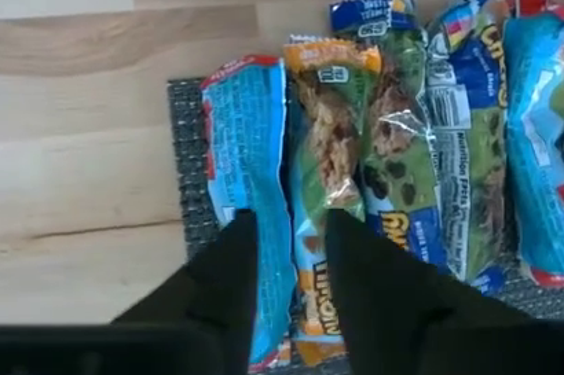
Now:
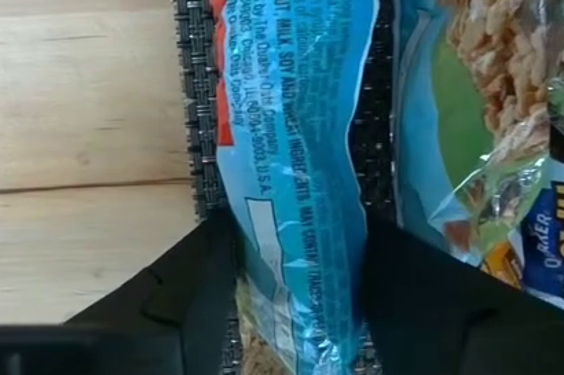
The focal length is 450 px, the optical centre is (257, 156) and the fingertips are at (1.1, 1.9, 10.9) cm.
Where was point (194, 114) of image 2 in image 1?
[183, 182]
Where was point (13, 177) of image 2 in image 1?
[77, 224]
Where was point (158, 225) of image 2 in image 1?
[161, 249]
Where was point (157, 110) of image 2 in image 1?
[161, 181]
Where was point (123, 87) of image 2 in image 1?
[141, 169]
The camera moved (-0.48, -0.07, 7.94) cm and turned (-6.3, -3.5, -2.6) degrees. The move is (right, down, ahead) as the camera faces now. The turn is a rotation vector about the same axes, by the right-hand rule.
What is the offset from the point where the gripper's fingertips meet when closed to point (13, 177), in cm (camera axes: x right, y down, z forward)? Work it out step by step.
In image 1: (77, 224)
Lens distortion: small
With the camera's turn undone = (77, 224) rotated by (6.3, 3.5, 2.6) degrees = (108, 166)
Parallax in x = 108 - 13 = 95 px
Pixels from centre = 108 - 257 = -149 px
Depth = (focal length × move right - pixels from centre × move ahead) / parallax = (450 × (-0.48) - (-149) × 7.94) / 95 = (-216 - (-1183.06)) / 95 = 967.06 / 95 = 10.2 cm
Right of the camera = (x - centre x) × depth / focal length = (13 - 257) × 10.2 / 450 = -5.5 cm
Down from the camera = (y - centre y) × depth / focal length = (177 - 156) × 10.2 / 450 = 0.5 cm
Offset = (right, down, depth) - fingertips = (-5.5, 0.5, 10.2) - (1.1, 1.9, 10.9) = (-6.6, -1.4, -0.7) cm
Would the fingertips close on that exact spot? no
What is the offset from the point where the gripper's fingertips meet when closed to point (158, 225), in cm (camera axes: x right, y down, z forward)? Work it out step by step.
In image 1: (161, 249)
Lens distortion: small
With the camera's turn undone = (161, 249) rotated by (6.3, 3.5, 2.6) degrees = (188, 194)
Parallax in y = 194 - 225 = -31 px
Pixels from centre = 194 - 156 = 38 px
Depth = (focal length × move down - pixels from centre × move ahead) / parallax = (450 × (-0.07) - 38 × 7.94) / (-31) = (-31.5 - 301.72) / (-31) = -333.22 / (-31) = 10.7 cm
Right of the camera = (x - centre x) × depth / focal length = (158 - 257) × 10.7 / 450 = -2.4 cm
Down from the camera = (y - centre y) × depth / focal length = (225 - 156) × 10.7 / 450 = 1.6 cm
Offset = (right, down, depth) - fingertips = (-2.4, 1.6, 10.7) - (1.1, 1.9, 10.9) = (-3.5, -0.3, -0.2) cm
Would the fingertips close on that exact spot? maybe
